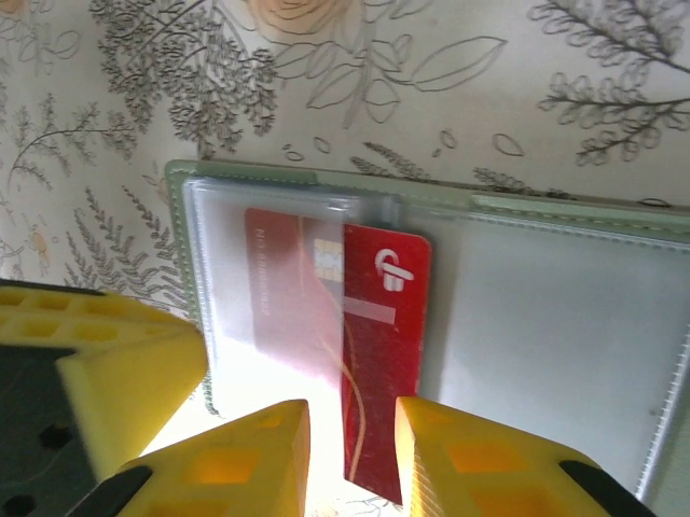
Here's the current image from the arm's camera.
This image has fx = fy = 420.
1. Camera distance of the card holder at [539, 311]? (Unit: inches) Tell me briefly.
Close to 3.5 in.
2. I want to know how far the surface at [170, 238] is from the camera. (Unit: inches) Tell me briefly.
6.4 in.
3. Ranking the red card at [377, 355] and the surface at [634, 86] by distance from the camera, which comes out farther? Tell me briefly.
Farther: the red card at [377, 355]
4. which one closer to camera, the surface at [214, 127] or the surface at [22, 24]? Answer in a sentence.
I'd say the surface at [214, 127].
